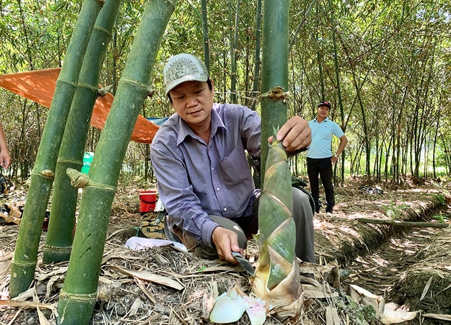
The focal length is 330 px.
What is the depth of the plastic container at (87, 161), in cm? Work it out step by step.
Edges: (90, 151), (83, 173)
Physical size ~ 36.9 cm
Size in the image = sqrt((90 - 83)**2 + (173 - 151)**2) = 23 px
Distance = focal length * physical size / size in the image = 330 * 36.9 / 23 = 529.4 cm
